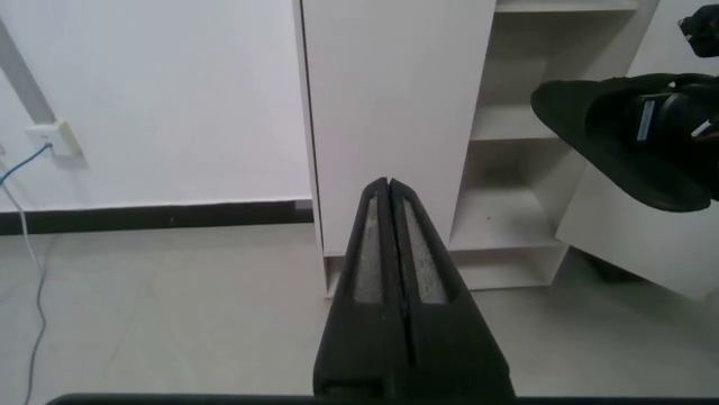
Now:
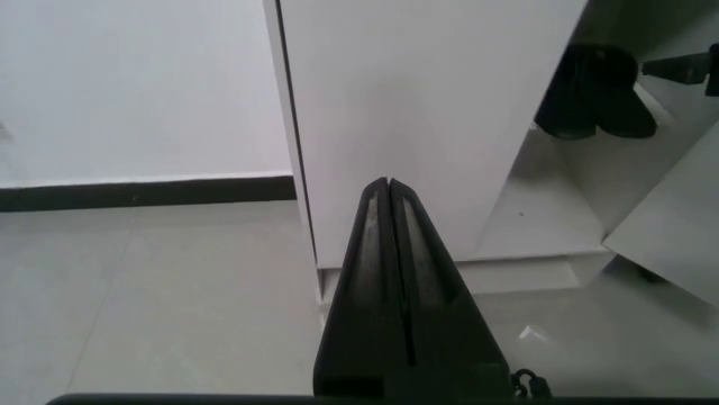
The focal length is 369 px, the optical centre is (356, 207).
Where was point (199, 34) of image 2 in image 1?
[240, 85]
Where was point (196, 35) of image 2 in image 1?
[237, 86]
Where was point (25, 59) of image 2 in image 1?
[112, 105]
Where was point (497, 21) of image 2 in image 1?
[438, 55]
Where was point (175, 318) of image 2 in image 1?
[204, 312]
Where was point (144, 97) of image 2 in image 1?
[193, 133]
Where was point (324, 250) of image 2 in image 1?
[331, 236]
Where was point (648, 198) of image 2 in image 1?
[575, 188]
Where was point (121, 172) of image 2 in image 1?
[165, 196]
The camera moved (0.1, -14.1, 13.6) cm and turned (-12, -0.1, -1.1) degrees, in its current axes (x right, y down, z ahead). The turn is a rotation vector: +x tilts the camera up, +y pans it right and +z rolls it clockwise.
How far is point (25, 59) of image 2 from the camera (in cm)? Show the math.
Same point in image 1: (112, 105)
Lens distortion: small
With the camera's turn undone = (112, 105) rotated by (12, 0.1, 1.1) degrees = (95, 10)
Shift in x = 95 - 25 = 70 px
Pixels from centre = 95 - 356 = -261 px
Depth = (focal length * move right - pixels from centre * move ahead) / shift = (369 * 0.1 - (-261) * 13.6) / 70 = (36.9 - (-3549.6)) / 70 = 3586.5 / 70 = 51.2 cm
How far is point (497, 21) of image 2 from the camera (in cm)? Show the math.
Same point in image 1: (438, 55)
Lens distortion: small
With the camera's turn undone = (438, 55) rotated by (12, 0.1, 1.1) degrees = (453, -44)
Shift in y = -44 - 21 = -65 px
Pixels from centre = -44 - 207 = -251 px
Depth = (focal length * move down - pixels from centre * move ahead) / shift = (369 * (-14.1) - (-251) * 13.6) / (-65) = (-5202.9 - (-3413.6)) / (-65) = -1789.3 / (-65) = 27.5 cm
